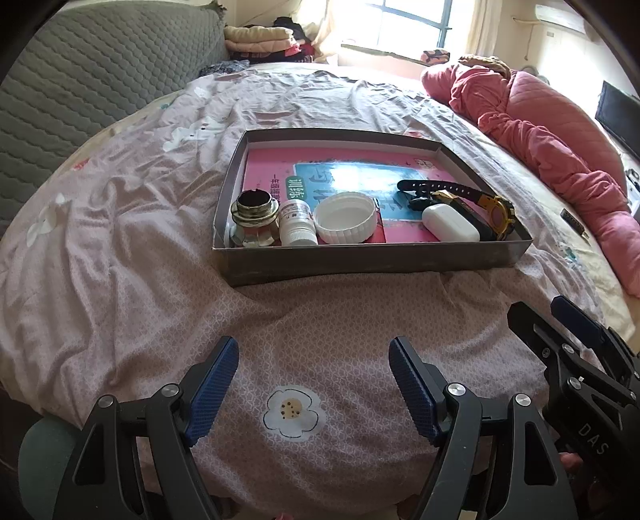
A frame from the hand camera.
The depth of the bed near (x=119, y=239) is 0.185 m.
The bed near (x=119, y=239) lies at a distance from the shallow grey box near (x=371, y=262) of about 0.233 m.
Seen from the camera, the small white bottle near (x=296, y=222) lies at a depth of 0.171 m.
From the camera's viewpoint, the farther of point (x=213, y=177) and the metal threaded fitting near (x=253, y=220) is point (x=213, y=177).
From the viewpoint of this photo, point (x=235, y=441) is 0.110 m away.
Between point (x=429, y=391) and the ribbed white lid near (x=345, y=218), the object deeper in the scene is the ribbed white lid near (x=345, y=218).
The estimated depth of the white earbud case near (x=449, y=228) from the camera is 0.193 m.
